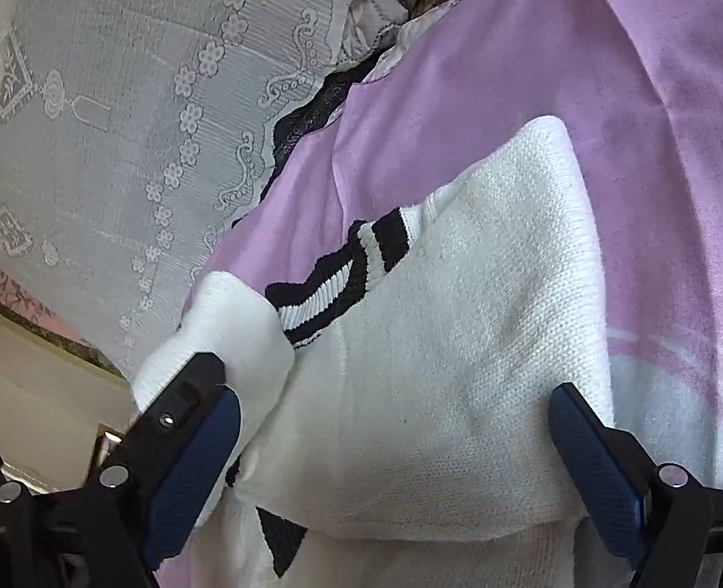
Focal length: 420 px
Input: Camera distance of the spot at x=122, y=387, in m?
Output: It's roughly 1.632 metres from the lens.
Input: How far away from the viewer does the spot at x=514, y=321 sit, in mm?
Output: I'd say 129 millimetres.
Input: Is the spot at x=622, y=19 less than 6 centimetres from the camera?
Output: No.
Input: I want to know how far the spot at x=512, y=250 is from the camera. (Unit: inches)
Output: Roughly 5.4 inches.
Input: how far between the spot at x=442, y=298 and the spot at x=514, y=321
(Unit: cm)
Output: Approximately 4.1 centimetres.
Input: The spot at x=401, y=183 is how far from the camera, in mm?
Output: The depth is 258 millimetres.
